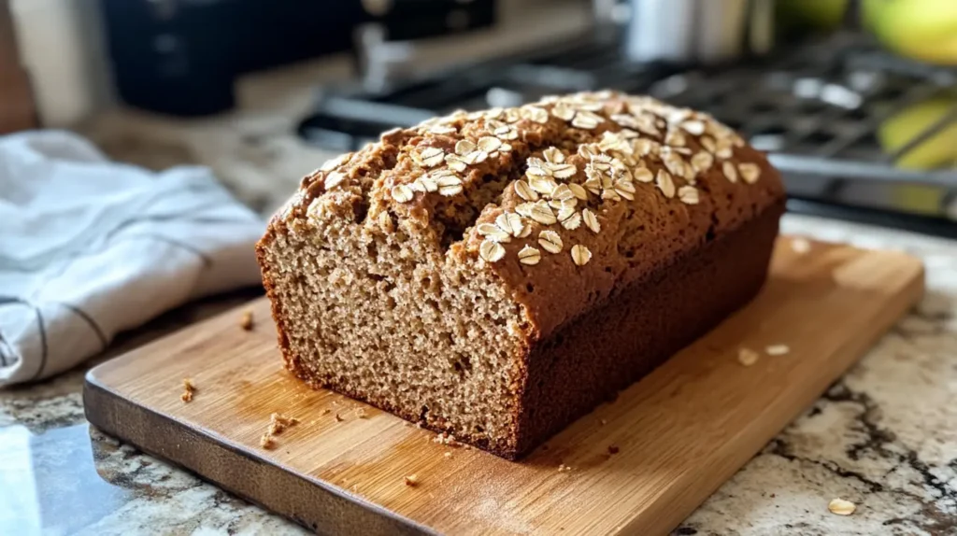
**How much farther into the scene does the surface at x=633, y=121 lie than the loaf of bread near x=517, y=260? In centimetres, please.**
My estimate is 10.2 cm.

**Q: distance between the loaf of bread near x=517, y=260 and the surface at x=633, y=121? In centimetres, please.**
My estimate is 12.9 cm.

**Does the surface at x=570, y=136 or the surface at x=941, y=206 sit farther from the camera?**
I think the surface at x=941, y=206.

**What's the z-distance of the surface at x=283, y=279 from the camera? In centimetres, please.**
Approximately 60.2 cm.

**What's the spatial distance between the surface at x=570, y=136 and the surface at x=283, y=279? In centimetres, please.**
Best guess: 13.3 cm.

